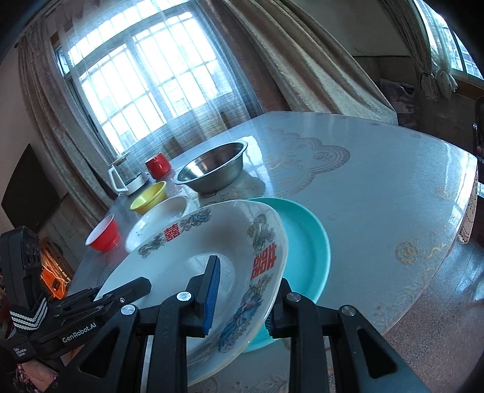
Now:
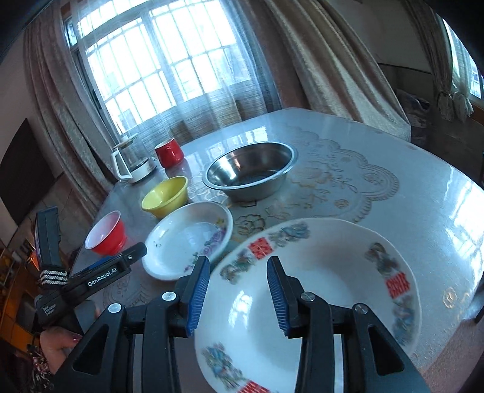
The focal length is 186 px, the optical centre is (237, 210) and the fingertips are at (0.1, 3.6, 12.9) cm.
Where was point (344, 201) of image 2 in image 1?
[288, 179]
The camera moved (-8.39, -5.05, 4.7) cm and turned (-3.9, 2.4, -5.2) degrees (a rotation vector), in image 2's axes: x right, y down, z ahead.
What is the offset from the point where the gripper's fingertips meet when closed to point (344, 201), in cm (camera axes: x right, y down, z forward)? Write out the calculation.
Match in image 1: (288, 179)
Lens distortion: too large to triangulate
Estimated depth ≈ 24.7 cm
Right of the camera ≈ 16.1 cm
Down from the camera ≈ -1.4 cm
From the fingertips = (right, down, depth) − fingertips = (16.1, -1.4, 24.7) − (0.1, 3.6, 12.9) = (16.0, -5.0, 11.8) cm
Would the fingertips close on that exact spot? no
